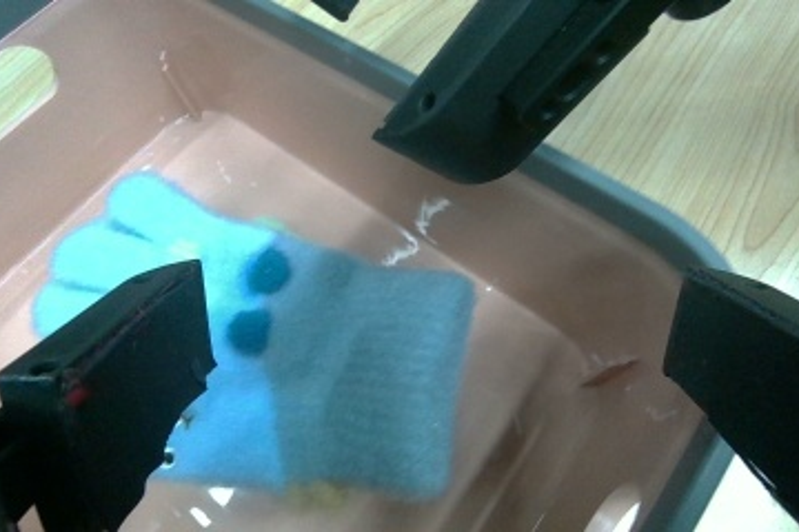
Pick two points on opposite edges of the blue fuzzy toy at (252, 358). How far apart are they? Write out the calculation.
Actual span ≈ 7.1 cm
Opposite edges: (212, 481), (292, 237)
Apparent span = √((292 - 212)² + (481 - 237)²) = 257 px
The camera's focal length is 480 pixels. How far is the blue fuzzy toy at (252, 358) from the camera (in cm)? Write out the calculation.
Distance = focal length · actual span / apparent span = 480 · 7.1 / 257 = 13.3 cm
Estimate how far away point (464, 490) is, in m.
0.172
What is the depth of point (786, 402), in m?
0.067
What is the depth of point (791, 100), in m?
0.224
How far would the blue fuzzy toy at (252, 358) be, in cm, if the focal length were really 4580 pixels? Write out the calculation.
Distance = focal length · actual span / apparent span = 4580 · 7.1 / 257 = 126.5 cm
